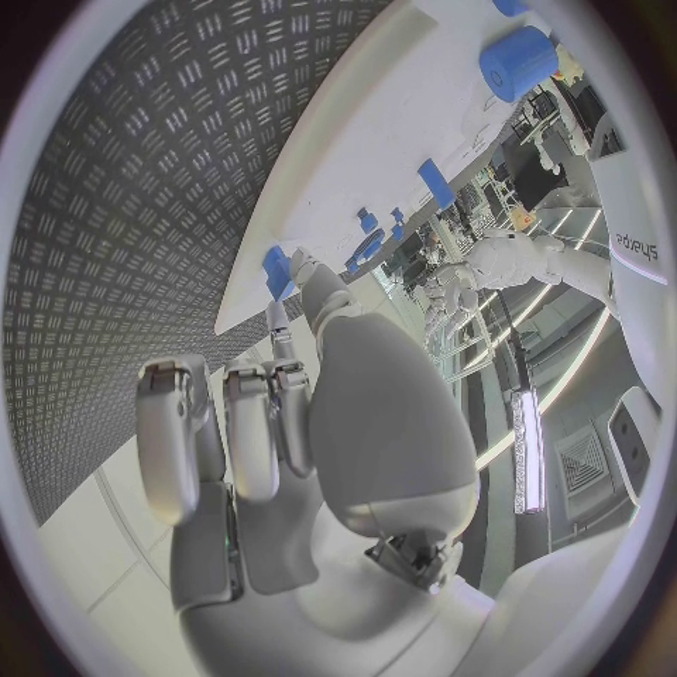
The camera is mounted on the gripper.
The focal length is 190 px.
- Looking at this photo, would you say the spot at (295, 233) is nearer to the camera than the spot at (268, 188)?
- nope
- I'd like the distance from the camera to the peg at (275, 261).
- Close to 121 mm.
- Range to the spot at (215, 310)?
- It's about 146 mm away.
- What is the distance between the camera and the spot at (246, 209)?
- About 87 mm from the camera.
- how far is the peg at (275, 261) from the spot at (268, 188) in real life
- Around 45 mm, point to point.
